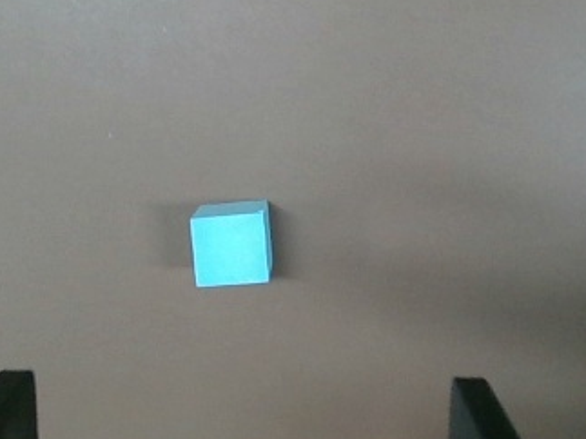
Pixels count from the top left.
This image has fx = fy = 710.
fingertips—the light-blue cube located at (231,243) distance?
0.422 m
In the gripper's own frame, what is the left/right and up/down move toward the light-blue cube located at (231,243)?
0.038 m left; 0.054 m down
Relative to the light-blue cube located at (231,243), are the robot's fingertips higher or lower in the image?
lower
